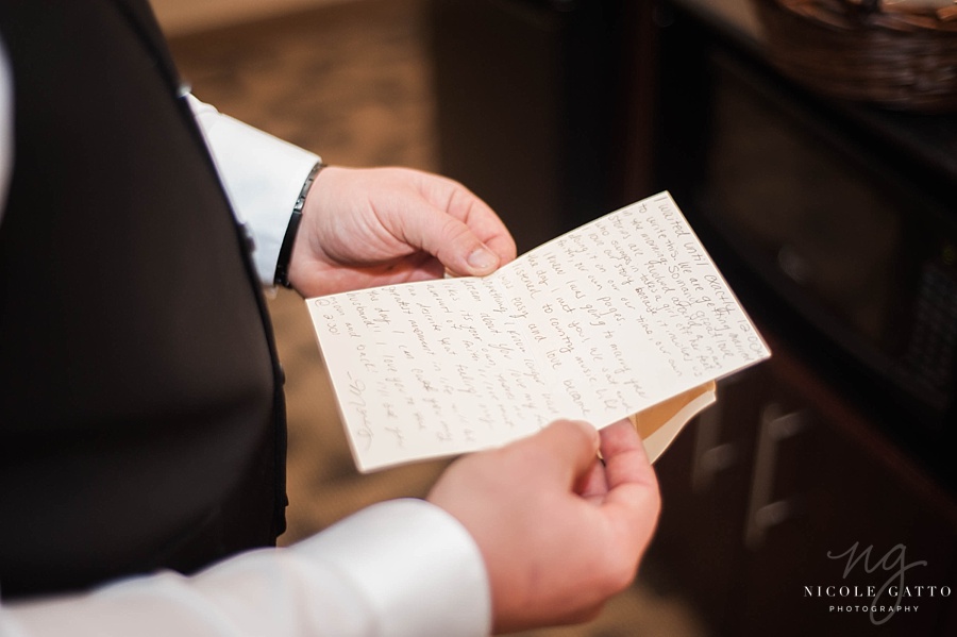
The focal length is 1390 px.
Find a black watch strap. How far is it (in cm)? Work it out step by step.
Position in the image: (294, 230)
Opposite edges: (276, 284), (318, 162)
Span in pixels = √((318 - 276)² + (284 - 162)²) = 129 px
True span ≈ 6.6 cm
Depth = focal length · true span / span in pixels = 1390 · 6.6 / 129 = 71.1 cm
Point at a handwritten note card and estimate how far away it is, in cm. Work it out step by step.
Position in the image: (533, 339)
Opposite edges: (335, 390), (731, 291)
Span in pixels = √((731 - 335)² + (390 - 291)²) = 408 px
True span ≈ 18.0 cm
Depth = focal length · true span / span in pixels = 1390 · 18.0 / 408 = 61.3 cm
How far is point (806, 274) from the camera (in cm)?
82.3
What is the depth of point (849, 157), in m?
0.754
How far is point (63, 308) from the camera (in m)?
0.524
